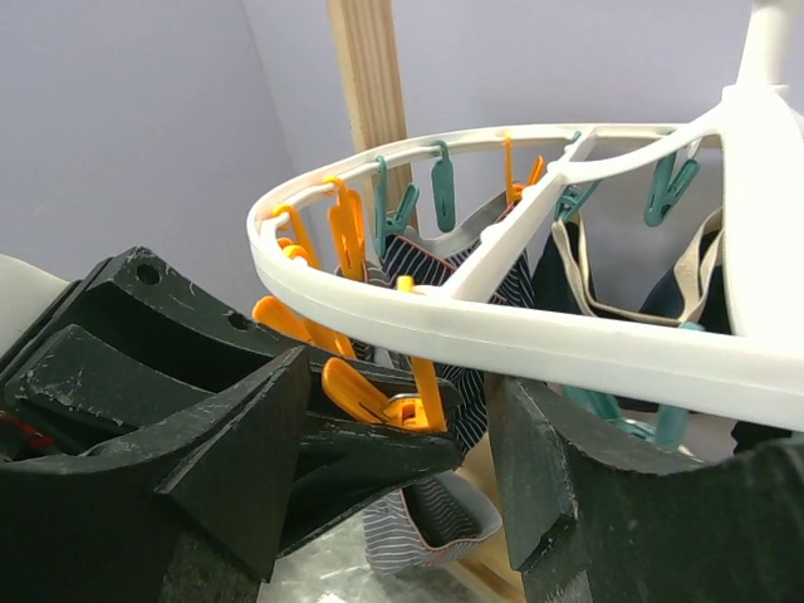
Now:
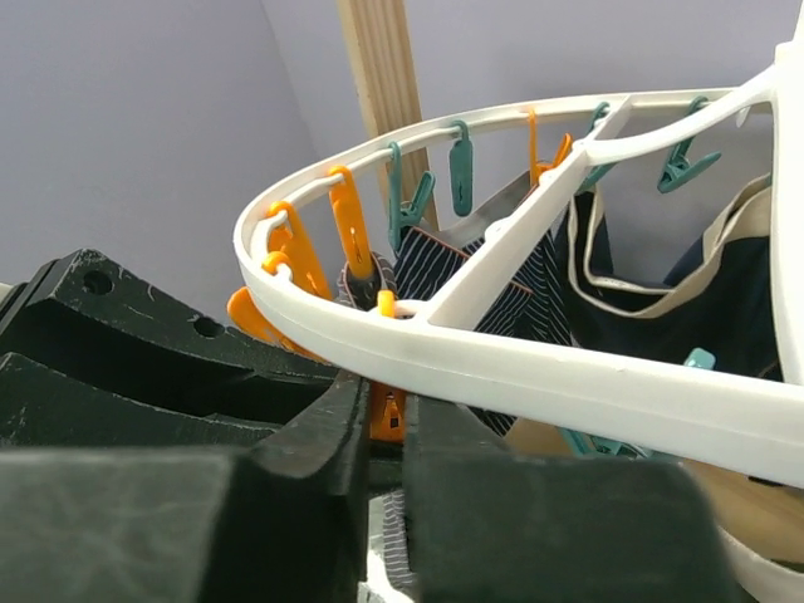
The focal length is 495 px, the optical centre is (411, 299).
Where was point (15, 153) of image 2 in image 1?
[2, 174]
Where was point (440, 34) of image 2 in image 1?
[423, 78]
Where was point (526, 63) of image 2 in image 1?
[503, 106]
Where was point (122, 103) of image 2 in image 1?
[113, 130]
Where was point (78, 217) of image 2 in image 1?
[60, 239]
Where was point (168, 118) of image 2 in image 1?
[157, 147]
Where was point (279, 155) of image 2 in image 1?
[263, 187]
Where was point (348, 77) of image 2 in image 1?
[334, 115]
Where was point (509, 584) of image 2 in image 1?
on the gripper
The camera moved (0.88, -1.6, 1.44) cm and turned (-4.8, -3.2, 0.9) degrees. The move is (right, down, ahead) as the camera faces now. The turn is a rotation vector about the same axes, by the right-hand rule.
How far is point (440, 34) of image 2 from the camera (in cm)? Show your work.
Same point in image 1: (423, 78)
Lens distortion: small
Corrected for the turn = (423, 78) rotated by (4.8, 3.2, -0.9) degrees = (448, 25)
Disparity in y = 25 − 34 = -9 px, too small to triangulate
Depth ≈ 46.2 cm
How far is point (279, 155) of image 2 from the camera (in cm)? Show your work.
Same point in image 1: (263, 187)
Lens distortion: small
Corrected for the turn = (263, 187) rotated by (4.8, 3.2, -0.9) degrees = (288, 147)
Disparity in x = 288 − 279 = 9 px, too small to triangulate
Depth ≈ 69.7 cm
